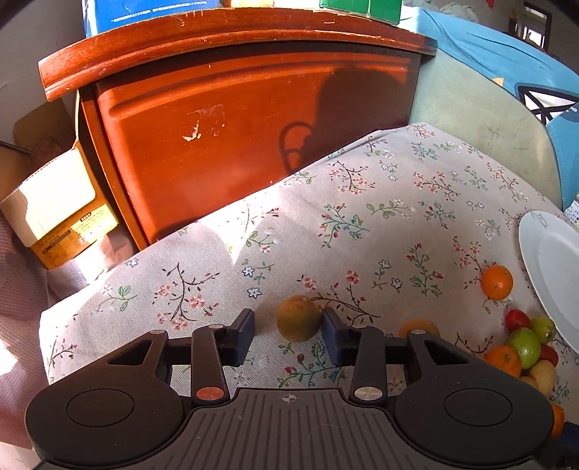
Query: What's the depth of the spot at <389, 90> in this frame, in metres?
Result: Approximately 0.318 m.
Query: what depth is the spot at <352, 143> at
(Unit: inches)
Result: Approximately 12.9 in.
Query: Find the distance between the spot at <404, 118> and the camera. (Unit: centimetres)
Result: Approximately 39.1 cm.
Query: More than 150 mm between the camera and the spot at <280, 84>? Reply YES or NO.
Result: YES.
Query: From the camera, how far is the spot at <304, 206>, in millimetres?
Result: Approximately 246 mm.
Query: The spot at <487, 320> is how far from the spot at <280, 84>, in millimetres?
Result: Approximately 267 mm.
